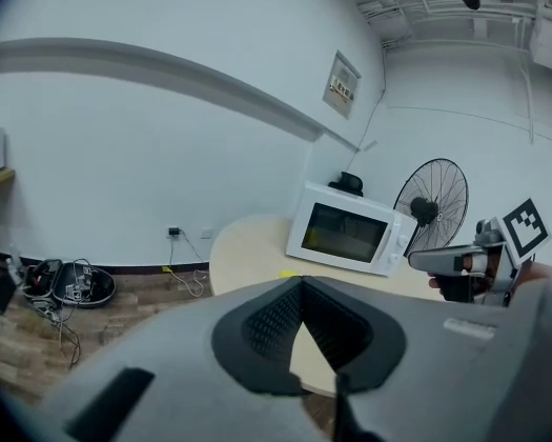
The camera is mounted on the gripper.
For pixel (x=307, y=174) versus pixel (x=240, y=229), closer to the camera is pixel (x=240, y=229).
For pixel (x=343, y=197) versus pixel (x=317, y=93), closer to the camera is pixel (x=343, y=197).
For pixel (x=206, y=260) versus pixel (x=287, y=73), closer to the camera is pixel (x=287, y=73).
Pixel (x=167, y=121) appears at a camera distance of 30.5in.
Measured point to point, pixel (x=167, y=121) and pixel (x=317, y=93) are 43.4in apart.
